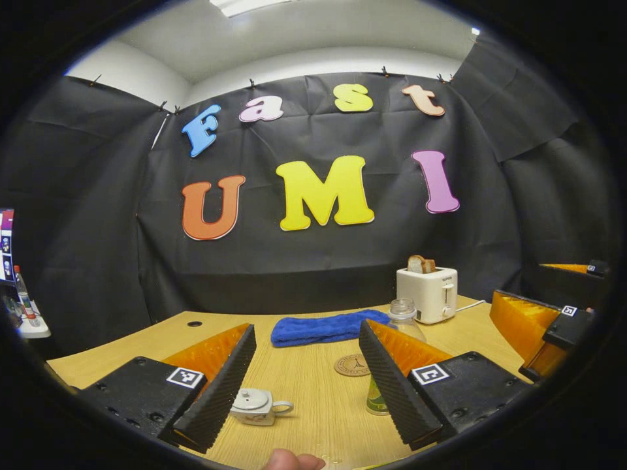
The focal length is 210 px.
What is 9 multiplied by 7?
63
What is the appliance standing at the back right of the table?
a toaster
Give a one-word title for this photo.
Tabletop
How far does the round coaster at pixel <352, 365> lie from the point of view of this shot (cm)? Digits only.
32.9
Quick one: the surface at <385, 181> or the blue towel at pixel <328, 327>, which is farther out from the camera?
surface at <385, 181>
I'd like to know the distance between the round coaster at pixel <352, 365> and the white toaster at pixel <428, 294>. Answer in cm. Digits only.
26.9
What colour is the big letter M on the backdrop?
yellow
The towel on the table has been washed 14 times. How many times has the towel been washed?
14 times
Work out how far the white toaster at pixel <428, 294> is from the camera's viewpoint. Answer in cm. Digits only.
44.6
